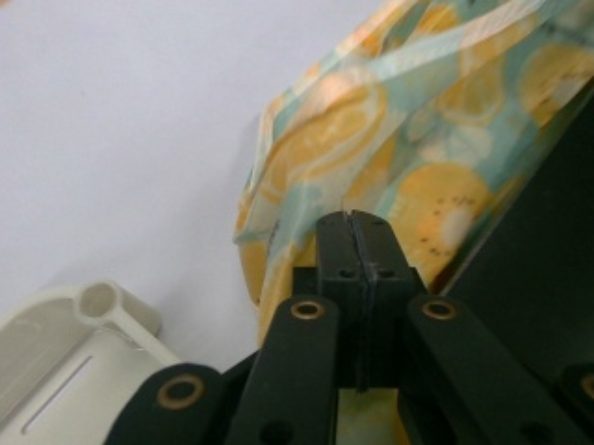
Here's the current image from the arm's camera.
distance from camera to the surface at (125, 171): 207 millimeters
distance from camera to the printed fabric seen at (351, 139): 101 millimeters
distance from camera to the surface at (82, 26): 259 millimeters
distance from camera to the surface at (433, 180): 125 millimeters
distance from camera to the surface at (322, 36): 237 millimeters
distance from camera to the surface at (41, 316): 143 millimeters
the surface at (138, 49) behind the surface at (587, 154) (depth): 116 millimeters
